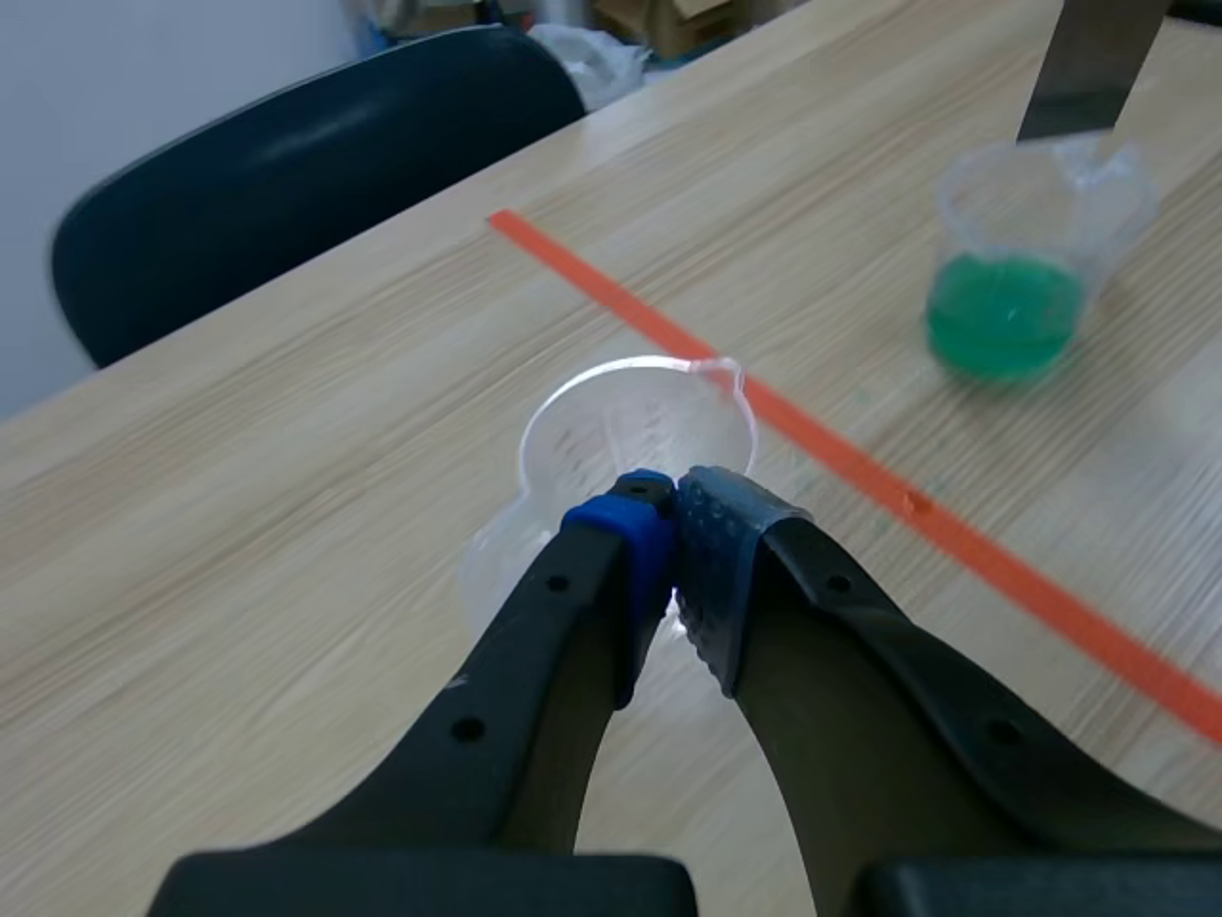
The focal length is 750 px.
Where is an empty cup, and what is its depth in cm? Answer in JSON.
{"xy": [640, 426], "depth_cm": 33.5}
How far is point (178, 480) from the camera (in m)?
0.43
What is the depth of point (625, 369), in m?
0.32
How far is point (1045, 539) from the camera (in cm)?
33.6
